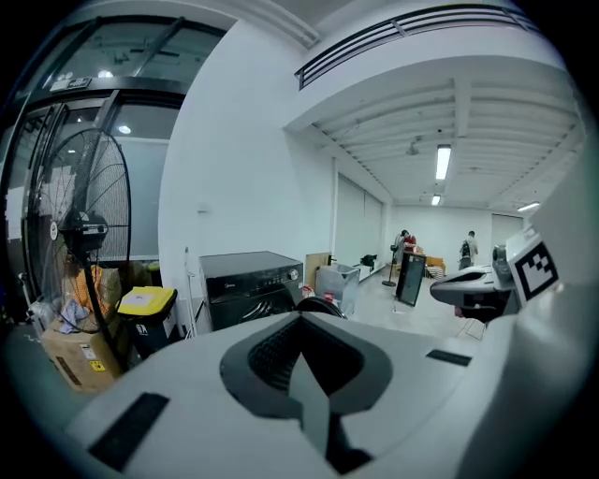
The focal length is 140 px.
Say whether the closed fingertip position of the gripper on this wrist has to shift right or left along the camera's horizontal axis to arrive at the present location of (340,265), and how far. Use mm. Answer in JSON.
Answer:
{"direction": "right", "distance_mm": 744}

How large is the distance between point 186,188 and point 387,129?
2558 millimetres

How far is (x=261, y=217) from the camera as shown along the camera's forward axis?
4.815ft

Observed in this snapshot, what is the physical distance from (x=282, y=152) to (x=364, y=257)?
3623 millimetres

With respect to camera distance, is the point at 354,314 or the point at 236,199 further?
the point at 354,314

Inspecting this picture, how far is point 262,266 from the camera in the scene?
2.538ft

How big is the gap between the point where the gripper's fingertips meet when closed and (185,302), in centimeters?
123.1

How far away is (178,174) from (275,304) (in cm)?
125.8

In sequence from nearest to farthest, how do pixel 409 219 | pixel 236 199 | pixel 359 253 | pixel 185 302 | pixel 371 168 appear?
pixel 185 302, pixel 236 199, pixel 371 168, pixel 359 253, pixel 409 219

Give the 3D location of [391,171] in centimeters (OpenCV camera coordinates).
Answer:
(228.3, -168.6, 278.3)

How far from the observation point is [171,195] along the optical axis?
2.909ft

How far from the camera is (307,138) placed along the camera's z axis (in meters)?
1.764

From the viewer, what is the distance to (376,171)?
2.968 metres

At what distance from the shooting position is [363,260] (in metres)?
3.939

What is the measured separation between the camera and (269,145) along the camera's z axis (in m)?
1.402

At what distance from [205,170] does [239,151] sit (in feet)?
1.299

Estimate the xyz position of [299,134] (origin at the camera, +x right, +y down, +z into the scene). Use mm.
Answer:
(56, -1473, 1646)

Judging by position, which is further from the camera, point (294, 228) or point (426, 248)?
point (426, 248)

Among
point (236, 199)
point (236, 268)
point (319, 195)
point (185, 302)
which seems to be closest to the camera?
point (236, 268)

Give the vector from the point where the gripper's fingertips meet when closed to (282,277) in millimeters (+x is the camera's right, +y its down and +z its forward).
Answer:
(-86, 148, 679)

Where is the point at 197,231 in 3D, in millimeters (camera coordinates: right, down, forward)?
(-840, -91, 1070)

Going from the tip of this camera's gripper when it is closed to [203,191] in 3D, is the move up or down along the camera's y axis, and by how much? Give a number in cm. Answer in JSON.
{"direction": "up", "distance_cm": 49.5}

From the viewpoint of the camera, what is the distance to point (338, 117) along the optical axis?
1.478 m

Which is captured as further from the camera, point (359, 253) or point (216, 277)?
point (359, 253)

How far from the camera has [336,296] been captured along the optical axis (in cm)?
187.4

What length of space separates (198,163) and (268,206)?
79.9 centimetres

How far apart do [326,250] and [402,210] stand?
4605 mm
